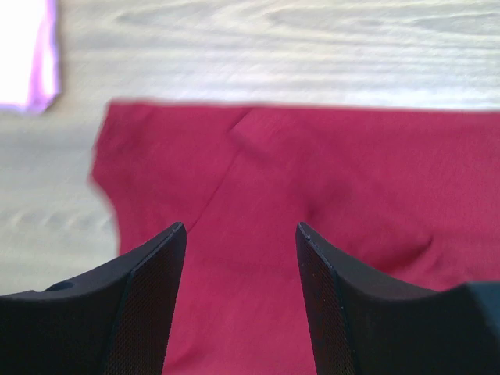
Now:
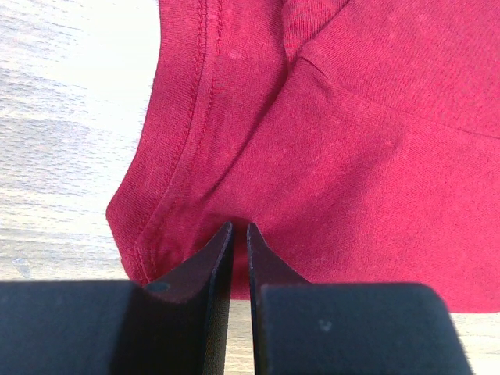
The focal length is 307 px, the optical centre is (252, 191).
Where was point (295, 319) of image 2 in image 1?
on the gripper
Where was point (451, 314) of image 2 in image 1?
on the gripper
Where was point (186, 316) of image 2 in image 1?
on the gripper
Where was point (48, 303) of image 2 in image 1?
on the gripper
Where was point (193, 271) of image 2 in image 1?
on the gripper
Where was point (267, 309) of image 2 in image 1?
on the gripper
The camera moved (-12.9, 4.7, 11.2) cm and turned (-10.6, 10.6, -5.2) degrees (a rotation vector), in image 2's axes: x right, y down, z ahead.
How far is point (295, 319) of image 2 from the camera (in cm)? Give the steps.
Same point in image 1: it moves with the camera, so can't triangulate
Estimated depth ≈ 3.1 cm
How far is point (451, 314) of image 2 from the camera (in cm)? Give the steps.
Same point in image 1: it moves with the camera, so can't triangulate
Estimated depth ≈ 3.2 cm
